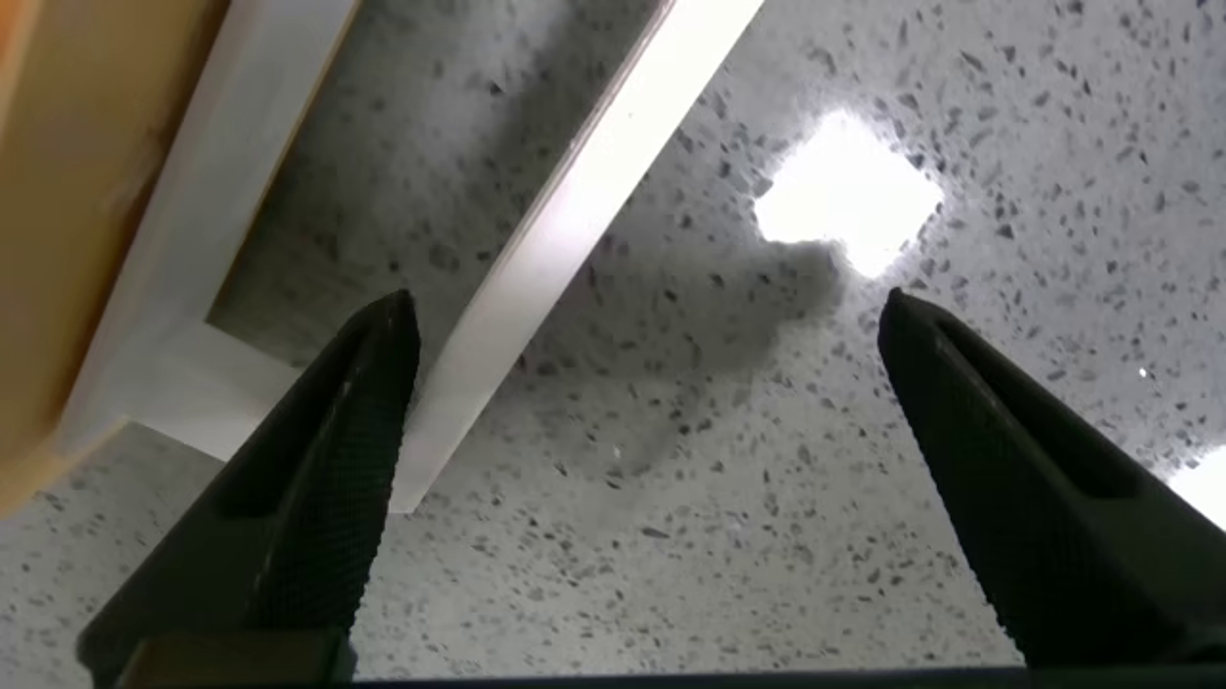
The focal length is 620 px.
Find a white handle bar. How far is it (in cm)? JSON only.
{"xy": [573, 211], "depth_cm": 10.9}
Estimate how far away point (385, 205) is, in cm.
13.4
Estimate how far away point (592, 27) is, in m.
0.12
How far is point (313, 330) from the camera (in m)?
0.14
